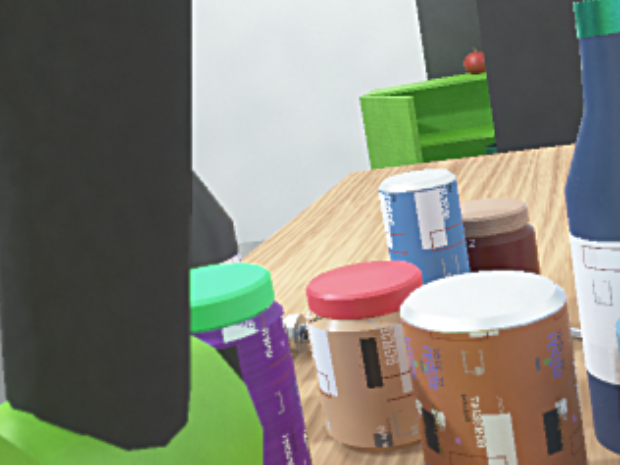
What's the depth to the jar near <363, 354>, in centimeters? about 46.8 centimetres
distance from camera to the can near <499, 409>, in centimeters? about 36.3 centimetres
Find the distance between the point at <471, 12> and the camera. I need it in centimeters. about 224.0 centimetres
How far apart, point to point, are the jar near <363, 354> and the can near <499, 409>, in centimeters? about 11.7 centimetres
Tell me if the point at <138, 38> is beyond 50 centimetres from the camera. no
Which is farther away in this picture, the point at <210, 424> or the point at <326, 458>? the point at <326, 458>
